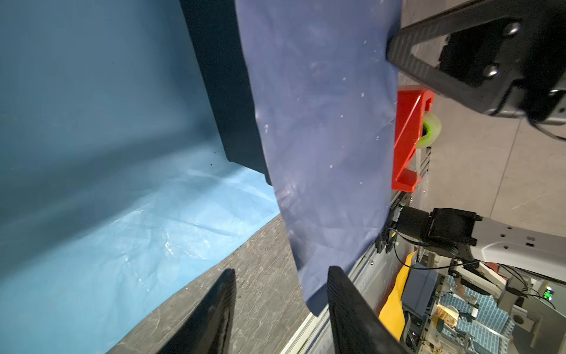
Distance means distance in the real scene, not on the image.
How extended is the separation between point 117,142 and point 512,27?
8.97 inches

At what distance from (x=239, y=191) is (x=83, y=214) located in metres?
0.092

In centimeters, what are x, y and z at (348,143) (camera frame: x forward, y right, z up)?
(11.5, 3.9, 1.4)

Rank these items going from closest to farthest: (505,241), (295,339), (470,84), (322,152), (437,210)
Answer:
(322,152), (470,84), (295,339), (505,241), (437,210)

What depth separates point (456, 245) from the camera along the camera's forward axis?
1.217 feet

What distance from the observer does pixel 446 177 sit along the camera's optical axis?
2.258 ft

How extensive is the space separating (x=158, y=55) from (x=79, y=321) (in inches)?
5.62

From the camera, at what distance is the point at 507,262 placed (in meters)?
0.327

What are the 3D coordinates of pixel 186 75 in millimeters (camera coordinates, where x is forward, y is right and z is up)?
(121, -59, 54)

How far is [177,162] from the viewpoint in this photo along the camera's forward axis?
0.420 feet

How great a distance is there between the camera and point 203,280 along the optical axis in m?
0.156

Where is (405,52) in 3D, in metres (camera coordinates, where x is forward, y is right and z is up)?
(0.128, 0.080, 0.071)

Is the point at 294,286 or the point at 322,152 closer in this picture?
the point at 322,152

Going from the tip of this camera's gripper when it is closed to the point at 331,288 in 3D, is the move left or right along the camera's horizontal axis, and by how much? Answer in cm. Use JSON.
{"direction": "right", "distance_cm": 2.2}

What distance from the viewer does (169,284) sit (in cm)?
13.8

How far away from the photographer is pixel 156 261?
5.09 inches

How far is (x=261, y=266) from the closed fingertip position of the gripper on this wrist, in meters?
0.113

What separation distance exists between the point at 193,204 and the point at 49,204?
0.067 m

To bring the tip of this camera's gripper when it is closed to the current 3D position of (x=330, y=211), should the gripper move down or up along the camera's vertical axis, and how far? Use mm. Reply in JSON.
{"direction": "up", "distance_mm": 28}

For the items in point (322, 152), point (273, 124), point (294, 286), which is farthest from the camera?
point (294, 286)

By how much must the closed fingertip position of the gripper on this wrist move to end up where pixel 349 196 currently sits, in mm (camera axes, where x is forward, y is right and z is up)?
(32, 43, 35)

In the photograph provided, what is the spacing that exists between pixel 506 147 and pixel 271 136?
0.792 m

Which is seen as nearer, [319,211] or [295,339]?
[319,211]

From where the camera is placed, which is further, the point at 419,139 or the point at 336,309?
the point at 419,139

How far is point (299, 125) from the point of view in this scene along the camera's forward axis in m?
0.083

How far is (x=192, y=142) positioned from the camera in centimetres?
13.2

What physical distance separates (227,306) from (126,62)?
0.396 ft
